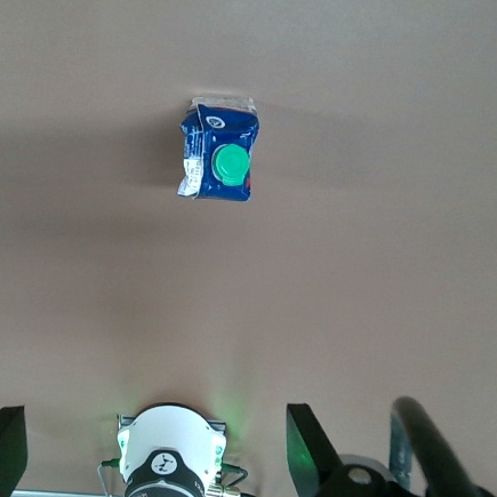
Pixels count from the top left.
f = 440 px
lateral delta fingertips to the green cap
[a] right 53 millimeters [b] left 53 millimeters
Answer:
a
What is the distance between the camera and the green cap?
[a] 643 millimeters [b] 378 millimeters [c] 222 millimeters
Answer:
b
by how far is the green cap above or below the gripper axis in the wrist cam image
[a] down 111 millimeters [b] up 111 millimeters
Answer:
b
